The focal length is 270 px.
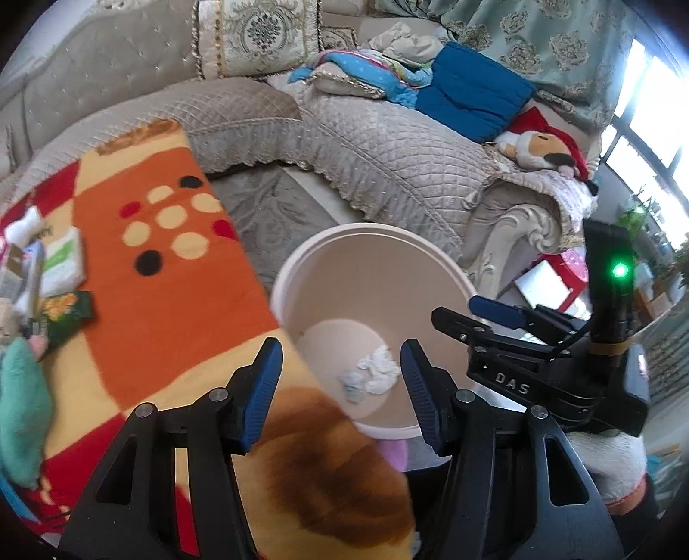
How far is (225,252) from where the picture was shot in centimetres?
20.8

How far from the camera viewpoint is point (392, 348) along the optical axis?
0.510 m

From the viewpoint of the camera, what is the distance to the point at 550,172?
56.7 centimetres

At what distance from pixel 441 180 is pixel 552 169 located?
0.447 meters

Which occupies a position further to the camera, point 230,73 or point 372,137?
point 230,73

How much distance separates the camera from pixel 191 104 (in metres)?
0.706

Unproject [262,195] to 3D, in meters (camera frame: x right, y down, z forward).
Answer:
(-0.314, -0.345, 1.002)

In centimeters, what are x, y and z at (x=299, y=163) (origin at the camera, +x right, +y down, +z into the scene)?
(-18.7, -52.9, 109.5)

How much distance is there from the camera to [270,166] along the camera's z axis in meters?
1.120

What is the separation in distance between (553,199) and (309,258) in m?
0.483

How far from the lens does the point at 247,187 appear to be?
101.5cm

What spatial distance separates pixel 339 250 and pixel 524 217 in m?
0.424

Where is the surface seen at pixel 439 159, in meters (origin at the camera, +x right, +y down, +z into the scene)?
(0.261, -0.324, 0.616)

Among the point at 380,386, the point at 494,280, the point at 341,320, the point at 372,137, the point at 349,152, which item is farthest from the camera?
the point at 349,152

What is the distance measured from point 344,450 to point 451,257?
0.584 metres

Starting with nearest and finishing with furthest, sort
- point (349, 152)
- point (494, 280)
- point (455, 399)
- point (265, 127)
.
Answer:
point (455, 399) < point (494, 280) < point (349, 152) < point (265, 127)

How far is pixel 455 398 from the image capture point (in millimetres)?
74

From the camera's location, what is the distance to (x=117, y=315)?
0.504 ft

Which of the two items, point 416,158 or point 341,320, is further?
point 416,158

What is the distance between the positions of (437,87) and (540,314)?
3.457ft

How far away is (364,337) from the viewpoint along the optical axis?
51.0 cm

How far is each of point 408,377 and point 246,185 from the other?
3.623 ft

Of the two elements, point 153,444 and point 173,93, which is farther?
point 173,93
